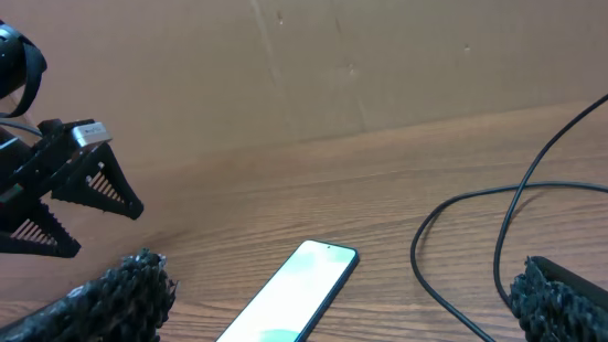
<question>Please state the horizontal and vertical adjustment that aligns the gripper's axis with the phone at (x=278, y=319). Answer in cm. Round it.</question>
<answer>6 cm left, 20 cm down</answer>
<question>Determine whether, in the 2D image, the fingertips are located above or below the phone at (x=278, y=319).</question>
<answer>above</answer>
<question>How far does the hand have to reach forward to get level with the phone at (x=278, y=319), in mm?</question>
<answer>149 mm</answer>
